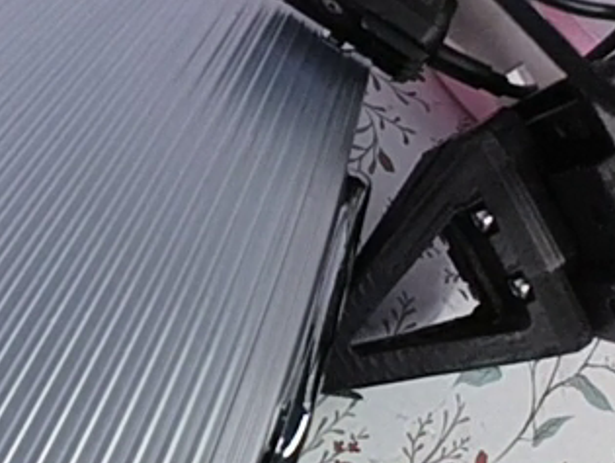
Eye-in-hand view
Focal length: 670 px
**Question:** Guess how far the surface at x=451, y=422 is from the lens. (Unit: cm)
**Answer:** Maybe 22.6cm.

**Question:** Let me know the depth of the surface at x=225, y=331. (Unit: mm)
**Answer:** Its depth is about 131mm.

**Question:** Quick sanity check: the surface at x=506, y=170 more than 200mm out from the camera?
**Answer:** nope

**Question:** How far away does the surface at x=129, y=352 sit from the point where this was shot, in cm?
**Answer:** I'd estimate 11.8cm.

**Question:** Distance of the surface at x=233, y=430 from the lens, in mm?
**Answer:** I'd say 119mm.

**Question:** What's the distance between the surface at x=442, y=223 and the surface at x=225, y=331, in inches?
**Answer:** The distance is about 2.8in.

